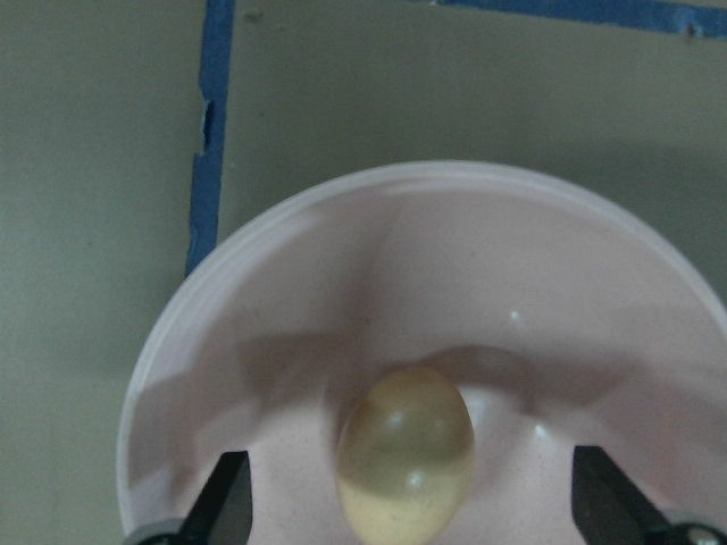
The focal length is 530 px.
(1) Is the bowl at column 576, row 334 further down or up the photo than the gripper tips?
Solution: up
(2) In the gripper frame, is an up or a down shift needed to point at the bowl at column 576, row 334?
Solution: up
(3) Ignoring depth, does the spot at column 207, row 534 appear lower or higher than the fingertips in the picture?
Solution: lower
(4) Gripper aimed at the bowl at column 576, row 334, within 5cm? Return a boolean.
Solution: false
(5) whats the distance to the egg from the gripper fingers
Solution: about 0.7cm
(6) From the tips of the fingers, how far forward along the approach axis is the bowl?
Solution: about 1.1cm
